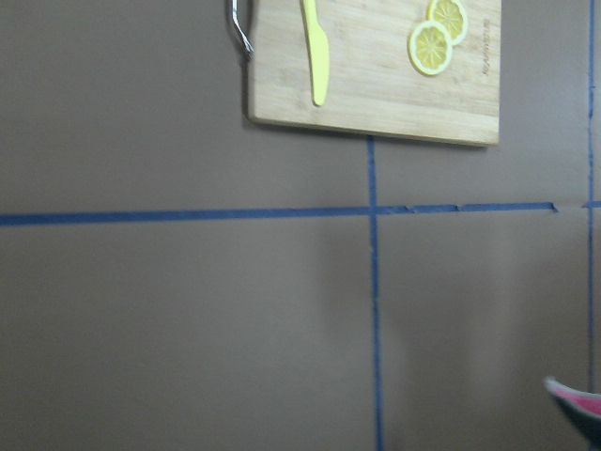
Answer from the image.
The estimated depth of the spot at <561, 64> from the camera is 62.8 centimeters.
The distance from the camera to the spot at <335, 43> is 46.0 centimeters.
Of the spot at <559, 146> and the spot at <205, 387>, the camera is closer to the spot at <205, 387>.
